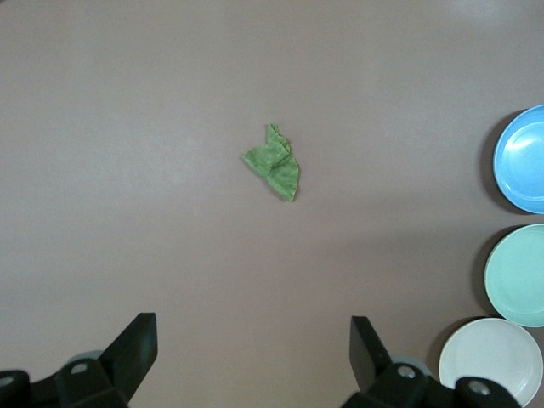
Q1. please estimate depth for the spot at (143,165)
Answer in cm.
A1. 60.5

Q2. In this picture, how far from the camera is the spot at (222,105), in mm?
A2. 596

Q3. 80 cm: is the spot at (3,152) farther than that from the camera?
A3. no

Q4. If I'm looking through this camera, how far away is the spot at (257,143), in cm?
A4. 60.4

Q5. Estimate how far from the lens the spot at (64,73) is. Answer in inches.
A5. 23.1

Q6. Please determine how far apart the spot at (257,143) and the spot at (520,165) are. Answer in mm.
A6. 485

